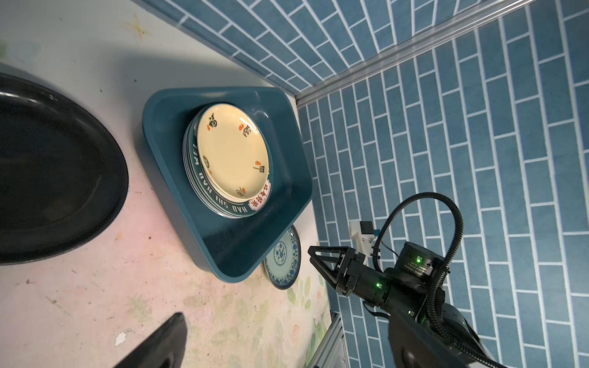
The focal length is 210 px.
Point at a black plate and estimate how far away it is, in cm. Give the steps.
Pixel: (64, 175)
Edge pixels: (64, 96), (64, 252)
Span in pixels = 252 - 96 = 156 px
Actual span ≈ 14.1 cm
Distance = focal length · actual span / span in pixels = 210 · 14.1 / 156 = 19.0 cm
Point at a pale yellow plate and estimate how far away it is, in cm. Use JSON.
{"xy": [230, 141], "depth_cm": 35.8}
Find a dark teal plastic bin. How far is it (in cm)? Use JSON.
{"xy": [228, 246], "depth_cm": 36.3}
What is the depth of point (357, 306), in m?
0.710
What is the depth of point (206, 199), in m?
0.304
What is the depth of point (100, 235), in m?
0.227
